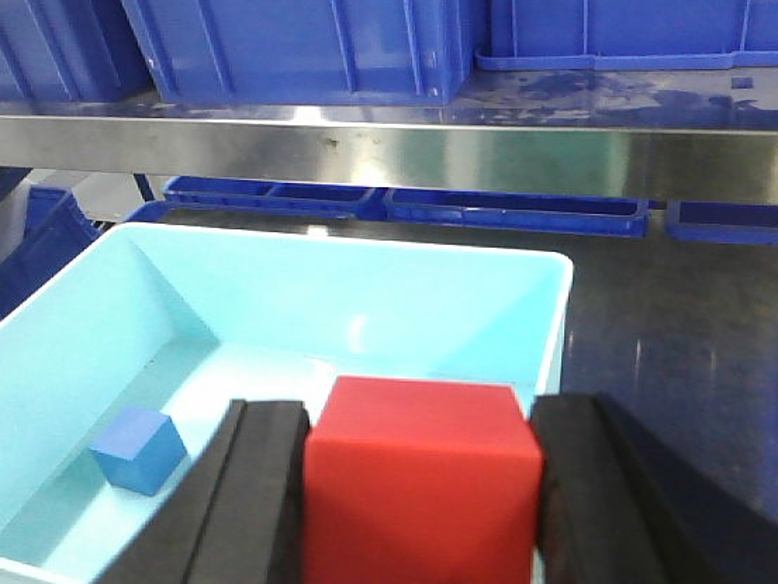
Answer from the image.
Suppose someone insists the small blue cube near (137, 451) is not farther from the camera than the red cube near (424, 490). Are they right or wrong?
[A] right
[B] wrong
[B]

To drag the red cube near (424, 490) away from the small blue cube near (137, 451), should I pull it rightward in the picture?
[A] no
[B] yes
[B]

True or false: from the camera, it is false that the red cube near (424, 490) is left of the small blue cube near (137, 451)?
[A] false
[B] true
[B]

